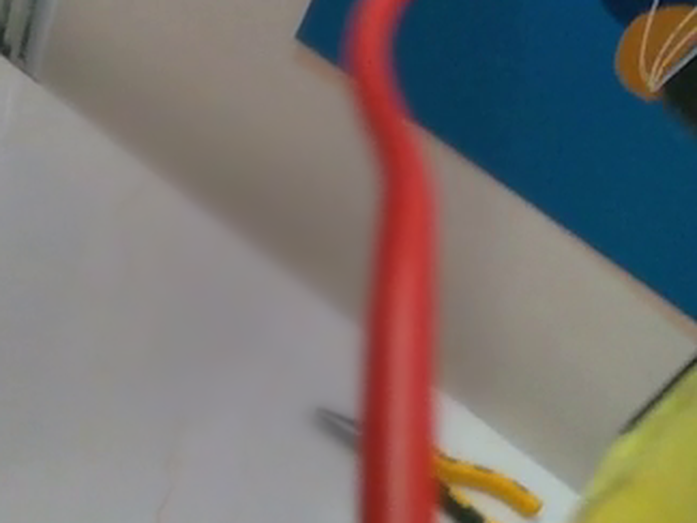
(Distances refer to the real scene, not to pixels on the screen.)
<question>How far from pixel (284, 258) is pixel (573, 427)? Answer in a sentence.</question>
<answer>The straight-line distance between pixel (573, 427) and pixel (284, 258) is 10.6 inches.</answer>
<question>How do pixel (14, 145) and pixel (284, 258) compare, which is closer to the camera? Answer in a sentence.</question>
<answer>Of pixel (14, 145) and pixel (284, 258), the shallower in depth is pixel (14, 145).</answer>
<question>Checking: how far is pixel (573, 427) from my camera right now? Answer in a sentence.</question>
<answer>Pixel (573, 427) is at a depth of 25.8 inches.</answer>
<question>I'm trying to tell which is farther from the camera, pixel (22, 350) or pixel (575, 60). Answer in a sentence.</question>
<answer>Of pixel (22, 350) and pixel (575, 60), the more remote from the camera is pixel (575, 60).</answer>
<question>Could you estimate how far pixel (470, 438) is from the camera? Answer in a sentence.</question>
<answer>Pixel (470, 438) lies at roughly 23.1 inches from the camera.</answer>
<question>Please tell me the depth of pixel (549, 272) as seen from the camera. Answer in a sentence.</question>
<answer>From where the picture was taken, pixel (549, 272) is about 24.3 inches away.</answer>
